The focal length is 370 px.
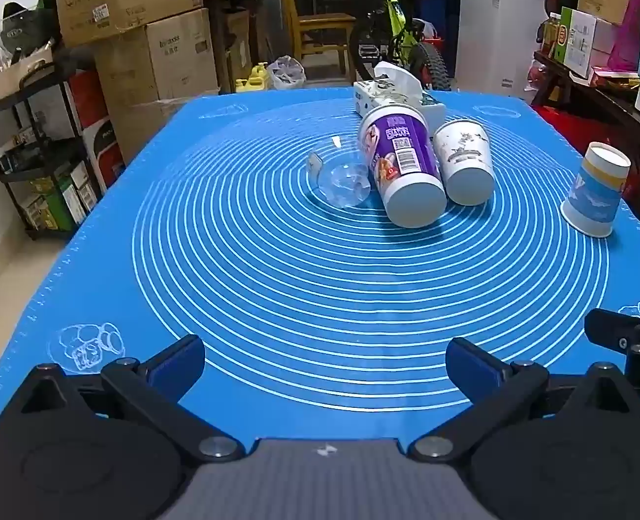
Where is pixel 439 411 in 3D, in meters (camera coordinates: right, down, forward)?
(0.071, 0.090, 0.198)

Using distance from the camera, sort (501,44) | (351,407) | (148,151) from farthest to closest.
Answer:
(501,44) → (148,151) → (351,407)

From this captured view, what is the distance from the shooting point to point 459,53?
1702mm

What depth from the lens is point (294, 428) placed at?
19.7cm

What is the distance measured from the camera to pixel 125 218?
0.361 metres

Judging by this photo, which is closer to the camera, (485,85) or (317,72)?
(485,85)

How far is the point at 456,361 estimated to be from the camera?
0.127 meters

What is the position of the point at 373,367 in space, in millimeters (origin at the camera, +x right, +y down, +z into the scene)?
(34, 68, 224)

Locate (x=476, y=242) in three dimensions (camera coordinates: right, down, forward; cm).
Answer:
(13.8, -1.5, 30.4)

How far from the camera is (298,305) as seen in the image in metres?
0.265

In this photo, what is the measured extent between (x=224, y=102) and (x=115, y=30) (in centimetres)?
49.0

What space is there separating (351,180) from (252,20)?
1695 mm

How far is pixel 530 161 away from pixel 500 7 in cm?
118.1

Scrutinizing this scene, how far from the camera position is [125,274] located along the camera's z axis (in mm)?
296

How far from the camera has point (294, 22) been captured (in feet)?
5.643

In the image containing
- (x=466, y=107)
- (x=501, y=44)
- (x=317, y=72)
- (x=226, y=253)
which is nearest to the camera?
(x=226, y=253)

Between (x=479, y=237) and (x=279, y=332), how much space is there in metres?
0.195

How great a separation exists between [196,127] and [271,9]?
1778 mm

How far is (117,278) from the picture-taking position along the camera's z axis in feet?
0.965

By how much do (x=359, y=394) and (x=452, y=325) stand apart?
0.083 meters

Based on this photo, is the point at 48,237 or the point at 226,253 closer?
the point at 226,253

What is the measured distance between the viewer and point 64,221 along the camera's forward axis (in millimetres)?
975
